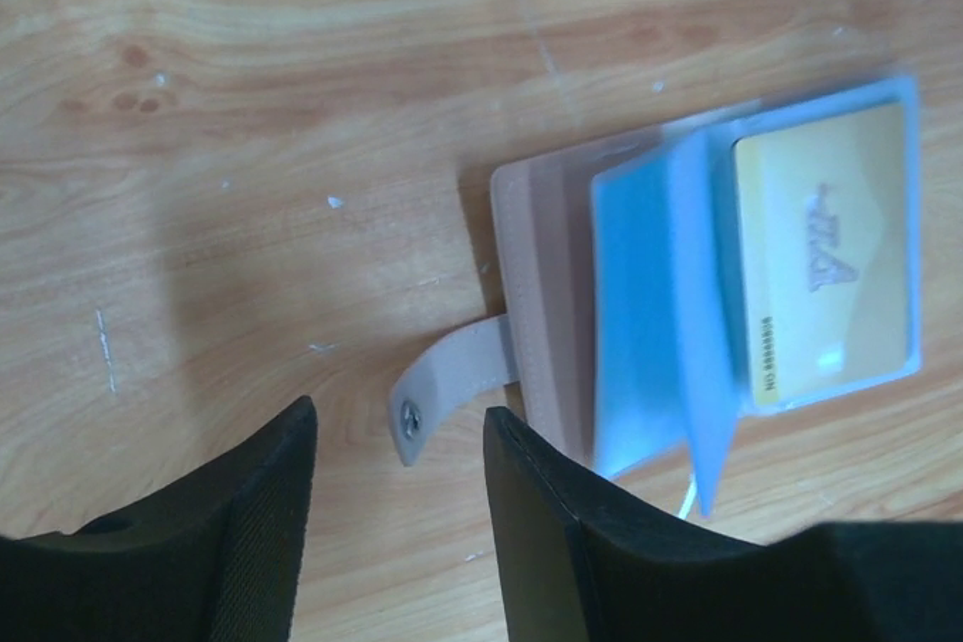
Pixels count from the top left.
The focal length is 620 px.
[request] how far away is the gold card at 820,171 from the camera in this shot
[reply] 18.1 cm.
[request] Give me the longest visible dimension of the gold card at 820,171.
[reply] 8.4 cm.
